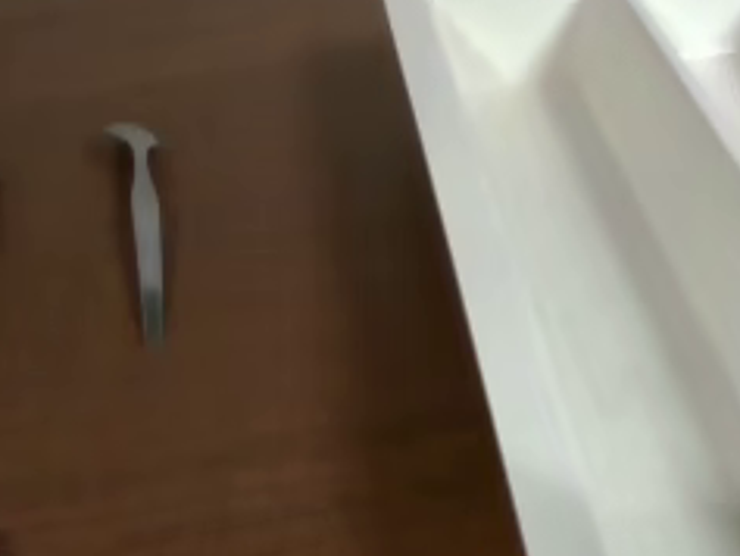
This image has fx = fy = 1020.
Point (x=163, y=485) has a depth from the camera of 29.5 cm.
Along the camera's viewing axis, point (x=101, y=504) is 29.2 cm out.
Looking at point (x=51, y=170) and point (x=538, y=516), the camera sits closer to point (x=538, y=516).
